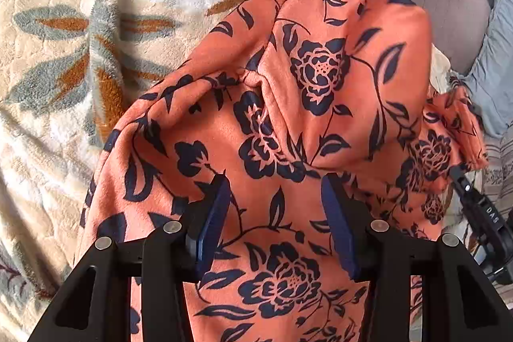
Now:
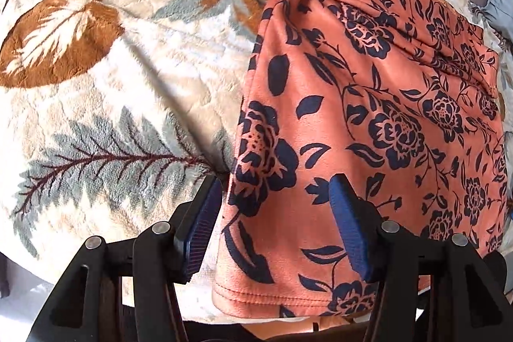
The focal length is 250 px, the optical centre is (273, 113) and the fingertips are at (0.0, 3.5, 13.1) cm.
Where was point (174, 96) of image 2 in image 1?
[22, 218]
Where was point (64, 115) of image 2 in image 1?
out of view
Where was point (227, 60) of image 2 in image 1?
[69, 188]
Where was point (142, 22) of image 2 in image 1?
out of view
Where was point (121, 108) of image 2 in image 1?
out of view
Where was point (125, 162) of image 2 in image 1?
out of view
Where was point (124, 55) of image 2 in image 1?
out of view
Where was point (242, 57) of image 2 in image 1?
[83, 191]
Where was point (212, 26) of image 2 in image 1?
[63, 127]
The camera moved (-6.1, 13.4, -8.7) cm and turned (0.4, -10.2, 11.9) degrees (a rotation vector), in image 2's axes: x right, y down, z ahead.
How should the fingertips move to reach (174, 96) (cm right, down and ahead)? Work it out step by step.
Match in image 1: (22, 218)
Lens distortion: too large to triangulate
Estimated depth ≈ 21.5 cm
Right of the camera ≈ -9.0 cm
Down from the camera ≈ -1.6 cm
From the fingertips = (right, down, depth) − fingertips = (-9.0, -1.6, 21.5) − (0.0, 3.5, 13.1) = (-9.0, -5.1, 8.4) cm
Would closing now pinch that exact spot? no
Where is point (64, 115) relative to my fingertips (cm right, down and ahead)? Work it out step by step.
Match in image 1: out of view, so can't triangulate
Estimated depth ≈ 17.2 cm
Right of the camera ≈ -19.7 cm
Down from the camera ≈ 0.2 cm
From the fingertips = (right, down, depth) − fingertips = (-19.7, 0.2, 17.2) − (0.0, 3.5, 13.1) = (-19.7, -3.3, 4.1) cm
Would closing now pinch that exact spot? no
